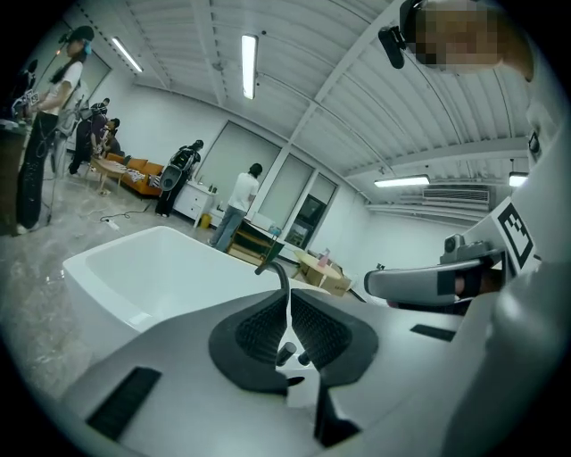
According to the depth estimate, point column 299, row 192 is 3.42 meters from the camera.
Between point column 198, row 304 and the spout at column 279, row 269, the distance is 0.85 meters.
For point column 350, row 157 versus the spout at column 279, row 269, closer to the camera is the spout at column 279, row 269.
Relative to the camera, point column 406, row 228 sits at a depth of 2.78 meters.
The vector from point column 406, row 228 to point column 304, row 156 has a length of 3.23 meters.
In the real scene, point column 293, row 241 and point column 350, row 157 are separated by 2.48 meters, point to point.
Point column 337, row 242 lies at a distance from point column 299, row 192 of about 1.82 meters.
